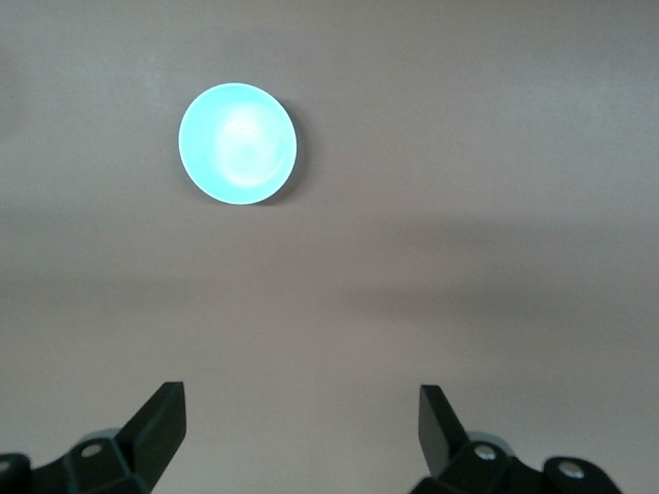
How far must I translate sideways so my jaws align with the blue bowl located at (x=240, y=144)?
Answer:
Should be 0.087 metres left.
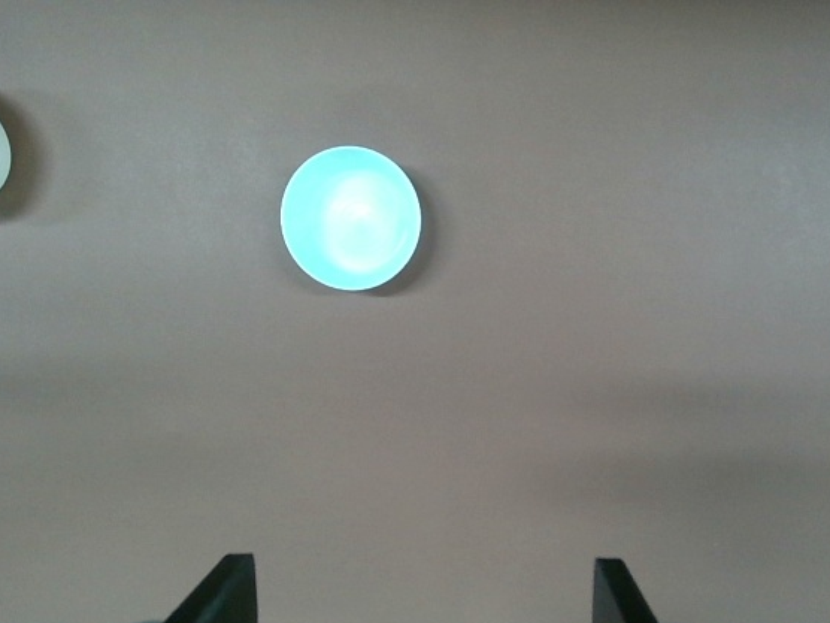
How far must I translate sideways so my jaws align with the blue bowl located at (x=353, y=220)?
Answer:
Should be 0.090 metres left.
